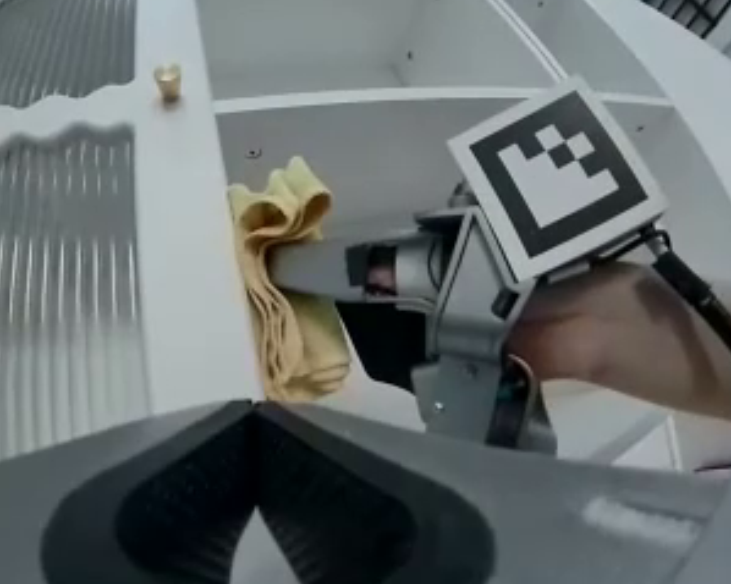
Please report the distance between the lens and pixel [363, 184]. Answer in cm. Round it.
42
Say the depth of pixel [512, 372]. Answer in cm. Round it.
17
Need depth of pixel [96, 318] from the camera. Answer in cm. Round it.
17
is the camera less than 37 cm away from pixel [443, 379]
(Y/N)
Y.
Find the difference in distance from the camera, pixel [213, 1] versus pixel [81, 76]. Answer in cm. Round it.
18
From where this photo was taken, how far away is pixel [30, 155]? Answer in cm. Round it.
17
